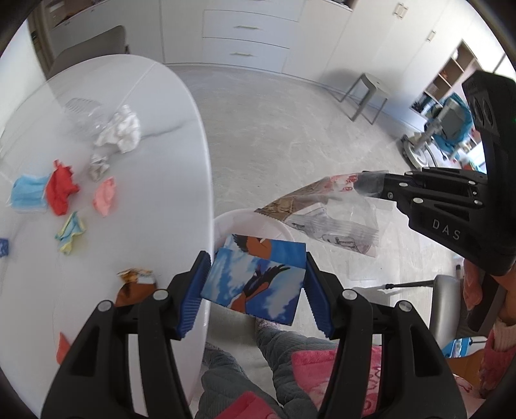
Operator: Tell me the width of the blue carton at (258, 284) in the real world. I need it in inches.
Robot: 1.9 inches
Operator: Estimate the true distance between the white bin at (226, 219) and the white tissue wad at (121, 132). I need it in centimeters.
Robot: 32.5 centimeters
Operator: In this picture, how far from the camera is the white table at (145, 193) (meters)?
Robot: 0.234 meters
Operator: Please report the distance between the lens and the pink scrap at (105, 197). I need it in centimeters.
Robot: 20.4 centimeters
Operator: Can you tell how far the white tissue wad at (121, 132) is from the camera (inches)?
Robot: 9.3 inches
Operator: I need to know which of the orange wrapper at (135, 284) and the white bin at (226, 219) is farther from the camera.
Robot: The white bin
